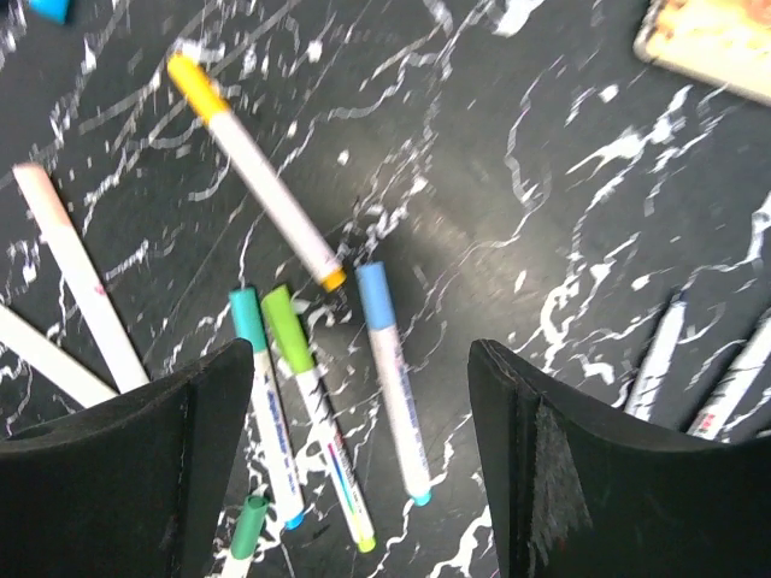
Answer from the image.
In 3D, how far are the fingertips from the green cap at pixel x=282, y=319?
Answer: about 8.2 centimeters
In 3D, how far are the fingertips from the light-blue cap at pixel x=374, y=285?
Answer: about 7.4 centimeters
